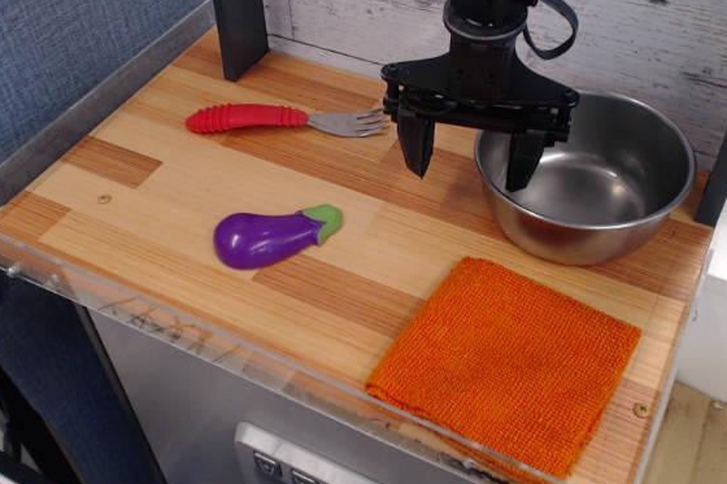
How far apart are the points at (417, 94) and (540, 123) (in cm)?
6.7
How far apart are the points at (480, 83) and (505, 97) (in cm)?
1.6
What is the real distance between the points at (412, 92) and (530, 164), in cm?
7.4
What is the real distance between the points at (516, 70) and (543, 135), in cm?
3.8
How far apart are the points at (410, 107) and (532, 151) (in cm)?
6.9
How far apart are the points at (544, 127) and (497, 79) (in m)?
0.039
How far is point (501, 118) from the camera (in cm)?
41.8
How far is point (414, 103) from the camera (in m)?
0.422
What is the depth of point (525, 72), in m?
0.414
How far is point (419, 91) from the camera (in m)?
0.423
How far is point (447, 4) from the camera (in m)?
0.379
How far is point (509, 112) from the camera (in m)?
0.421
